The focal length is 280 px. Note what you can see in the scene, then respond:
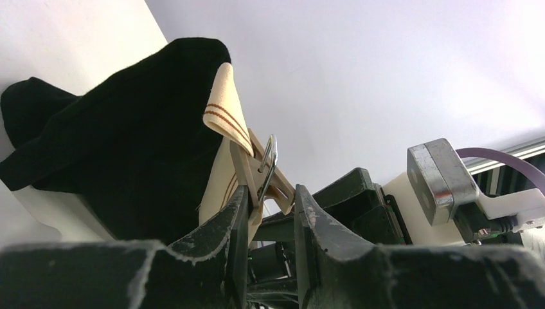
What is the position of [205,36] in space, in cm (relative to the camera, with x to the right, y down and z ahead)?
(-15.0, -25.0, 58.1)

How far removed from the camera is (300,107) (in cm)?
69.0

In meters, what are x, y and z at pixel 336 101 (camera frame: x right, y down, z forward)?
(0.147, -0.134, 0.691)

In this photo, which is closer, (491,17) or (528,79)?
(491,17)

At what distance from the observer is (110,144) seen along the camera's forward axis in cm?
18.5

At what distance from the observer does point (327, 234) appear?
0.266 feet

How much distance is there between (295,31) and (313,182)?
0.418m

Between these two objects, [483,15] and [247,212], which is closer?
[247,212]

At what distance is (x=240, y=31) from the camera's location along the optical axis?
582mm

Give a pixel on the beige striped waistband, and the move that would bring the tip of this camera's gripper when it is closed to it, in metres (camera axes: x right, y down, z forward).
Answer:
[222,112], offset (-0.025, -0.039, -0.016)

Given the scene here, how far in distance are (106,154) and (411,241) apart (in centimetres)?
21.7

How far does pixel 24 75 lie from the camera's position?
0.207 metres

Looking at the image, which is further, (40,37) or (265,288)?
(40,37)

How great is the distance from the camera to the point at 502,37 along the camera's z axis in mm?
640

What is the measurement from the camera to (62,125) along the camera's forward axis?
0.162 metres

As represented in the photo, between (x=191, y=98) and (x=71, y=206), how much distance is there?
0.431 feet

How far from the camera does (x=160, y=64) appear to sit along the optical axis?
154mm

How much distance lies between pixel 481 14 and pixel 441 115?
24.5cm
